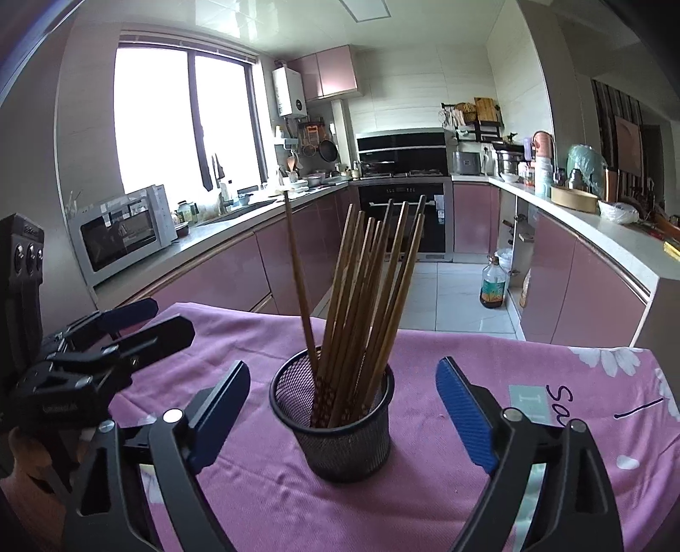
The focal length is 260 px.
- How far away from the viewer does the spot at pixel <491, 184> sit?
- 175.3 cm
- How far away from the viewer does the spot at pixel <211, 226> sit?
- 103.6 cm
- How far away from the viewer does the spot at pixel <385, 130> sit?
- 226.9 cm
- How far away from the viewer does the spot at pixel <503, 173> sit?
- 150.9 cm
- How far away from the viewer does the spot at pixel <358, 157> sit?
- 243.0 cm
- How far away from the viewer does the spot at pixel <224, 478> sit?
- 18.9 cm
